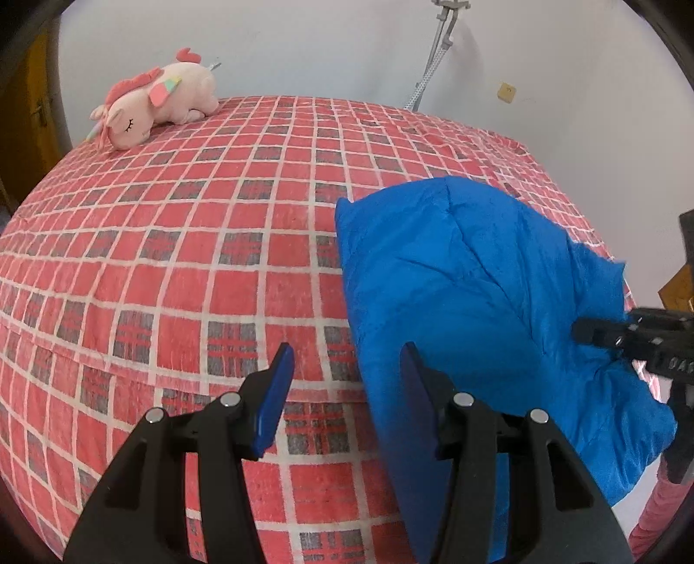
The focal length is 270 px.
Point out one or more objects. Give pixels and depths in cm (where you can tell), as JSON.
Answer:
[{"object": "grey pole", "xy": [434, 57]}, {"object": "bright blue jacket", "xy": [477, 282]}, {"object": "pink plush unicorn", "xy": [161, 100], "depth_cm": 31.5}, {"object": "red checked sheet", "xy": [195, 260], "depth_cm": 22.1}]

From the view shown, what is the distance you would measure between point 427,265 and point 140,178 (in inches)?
16.17

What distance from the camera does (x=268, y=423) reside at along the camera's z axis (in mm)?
75

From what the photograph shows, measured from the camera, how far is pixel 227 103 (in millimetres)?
518

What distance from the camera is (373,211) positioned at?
0.630 ft

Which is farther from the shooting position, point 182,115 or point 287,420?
point 182,115

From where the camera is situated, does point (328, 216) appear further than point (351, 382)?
Yes

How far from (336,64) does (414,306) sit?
43.37 inches

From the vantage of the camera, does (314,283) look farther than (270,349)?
Yes

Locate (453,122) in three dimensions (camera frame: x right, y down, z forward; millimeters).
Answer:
(332, -507, 676)

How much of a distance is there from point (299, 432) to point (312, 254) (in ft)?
0.524

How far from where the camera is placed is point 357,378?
0.610 ft

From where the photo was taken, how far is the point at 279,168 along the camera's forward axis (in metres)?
0.337

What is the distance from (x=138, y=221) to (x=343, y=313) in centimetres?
26.4

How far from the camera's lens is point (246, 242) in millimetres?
247

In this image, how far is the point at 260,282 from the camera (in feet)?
0.727

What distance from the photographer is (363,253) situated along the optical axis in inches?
7.06

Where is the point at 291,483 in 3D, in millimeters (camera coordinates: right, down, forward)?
(-36, 128, 134)
